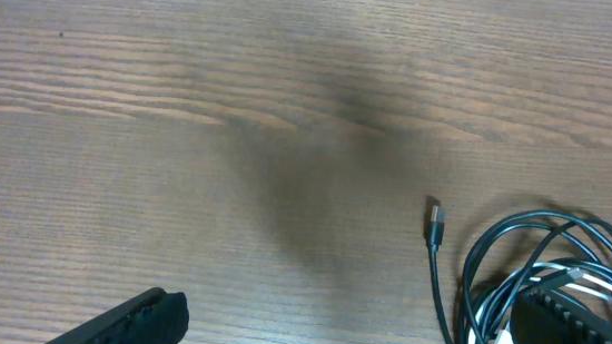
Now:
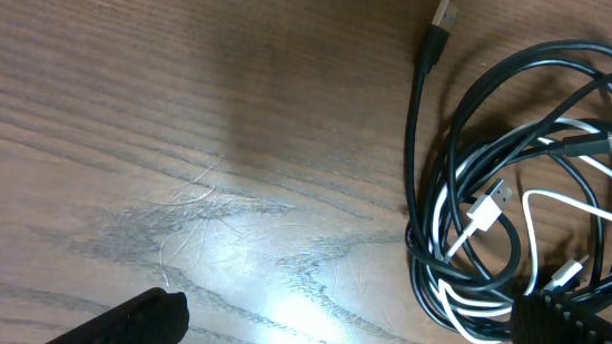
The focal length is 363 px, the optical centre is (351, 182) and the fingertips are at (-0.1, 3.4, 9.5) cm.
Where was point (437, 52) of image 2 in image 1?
[439, 237]
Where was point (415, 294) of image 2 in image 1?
out of view
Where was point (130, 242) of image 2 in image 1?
out of view
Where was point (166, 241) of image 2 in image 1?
out of view
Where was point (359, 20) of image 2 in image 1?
[385, 226]
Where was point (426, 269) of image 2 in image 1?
out of view
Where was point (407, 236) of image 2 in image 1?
out of view
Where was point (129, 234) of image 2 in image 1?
out of view
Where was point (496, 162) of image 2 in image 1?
[503, 303]
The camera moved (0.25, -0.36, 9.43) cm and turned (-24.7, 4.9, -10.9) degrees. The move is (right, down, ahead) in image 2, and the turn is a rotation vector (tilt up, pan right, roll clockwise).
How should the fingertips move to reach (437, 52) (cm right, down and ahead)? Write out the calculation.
In image 1: (439, 237)
Lens distortion: small
Corrected for the turn = (439, 237) rotated by (24.7, -4.9, 10.9) degrees = (411, 92)
Parallax in y = 92 - 52 = 40 px
Pixels from centre = 92 - 182 = -90 px
Depth = (focal length · move down - pixels from centre · move ahead) / parallax = (363 · (-0.36) - (-90) · 9.43) / 40 = (-130.68 - (-848.7)) / 40 = 718.02 / 40 = 18.0 cm
Right of the camera = (x - centre x) · depth / focal length = (437 - 351) · 18.0 / 363 = 4.3 cm
Down from the camera = (y - centre y) · depth / focal length = (52 - 182) · 18.0 / 363 = -6.4 cm
From the fingertips = (right, down, depth) - fingertips = (4.3, -6.4, 18.0) - (-0.1, 3.4, 9.5) = (4.4, -9.8, 8.5) cm
Between the fingers? no
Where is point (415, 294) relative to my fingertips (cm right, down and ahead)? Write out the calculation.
In image 1: out of view, so can't triangulate
Depth by eye ≈ 20.4 cm
Right of the camera = (x - centre x) · depth / focal length = (415 - 351) · 20.4 / 363 = 3.6 cm
Down from the camera = (y - centre y) · depth / focal length = (294 - 182) · 20.4 / 363 = 6.3 cm
From the fingertips = (right, down, depth) - fingertips = (3.6, 6.3, 20.4) - (-0.1, 3.4, 9.5) = (3.7, 2.9, 10.9) cm
Between the fingers? no
